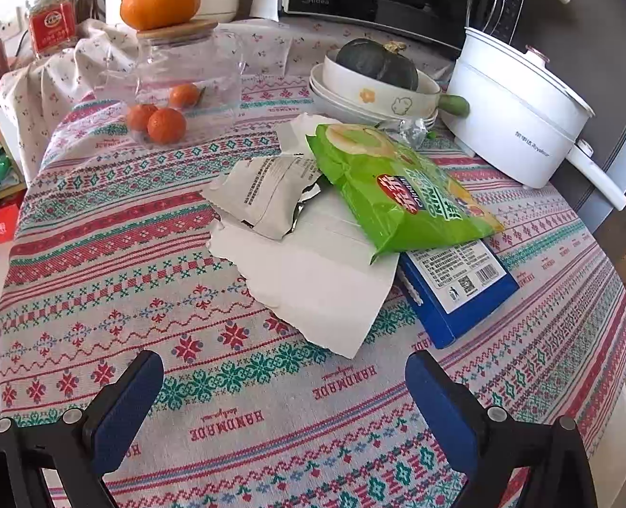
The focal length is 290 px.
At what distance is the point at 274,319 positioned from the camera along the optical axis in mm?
170

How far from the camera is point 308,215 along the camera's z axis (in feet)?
0.667

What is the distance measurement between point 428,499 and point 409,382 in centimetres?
9.6

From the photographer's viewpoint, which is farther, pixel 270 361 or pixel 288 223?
pixel 288 223

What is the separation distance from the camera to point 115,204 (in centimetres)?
20.2

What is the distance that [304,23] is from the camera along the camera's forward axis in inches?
13.26

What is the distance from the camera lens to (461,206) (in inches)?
9.26

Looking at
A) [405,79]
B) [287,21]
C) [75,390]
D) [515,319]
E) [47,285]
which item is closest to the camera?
[75,390]

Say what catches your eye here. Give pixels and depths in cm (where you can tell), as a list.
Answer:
- dark squash (375, 74): 26.0 cm
- white electric pot (518, 107)
- grey torn wrapper (261, 186): 19.3 cm
- blue box (456, 286): 17.8 cm
- patterned tablecloth (247, 424): 12.9 cm

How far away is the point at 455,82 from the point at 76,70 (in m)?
0.562

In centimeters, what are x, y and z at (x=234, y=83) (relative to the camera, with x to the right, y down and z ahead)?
(-9.2, -21.5, 30.8)

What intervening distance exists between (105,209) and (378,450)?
0.266m

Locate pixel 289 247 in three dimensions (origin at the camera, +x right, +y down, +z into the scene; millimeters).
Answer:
(-15, -5, 190)

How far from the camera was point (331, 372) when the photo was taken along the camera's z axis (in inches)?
6.13

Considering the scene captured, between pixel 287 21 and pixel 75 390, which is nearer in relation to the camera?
pixel 75 390

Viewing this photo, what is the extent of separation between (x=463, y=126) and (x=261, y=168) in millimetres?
316

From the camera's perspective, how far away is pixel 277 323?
168 millimetres

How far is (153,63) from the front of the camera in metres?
0.201
